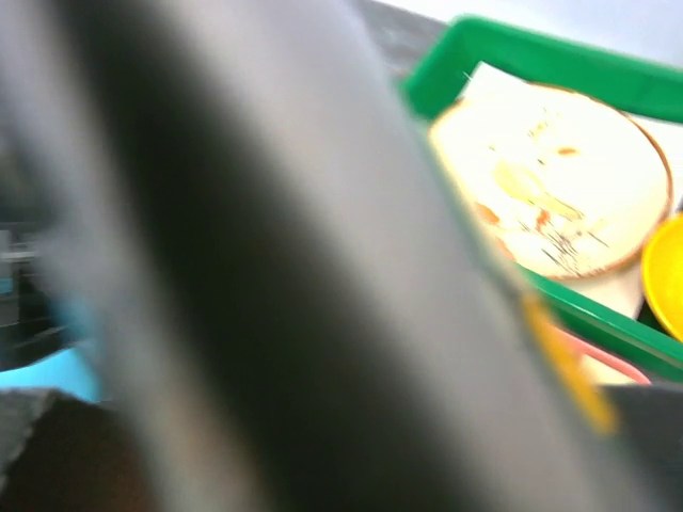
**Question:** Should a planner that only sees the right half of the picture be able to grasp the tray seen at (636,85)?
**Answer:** yes

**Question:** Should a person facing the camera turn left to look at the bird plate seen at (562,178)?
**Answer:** yes

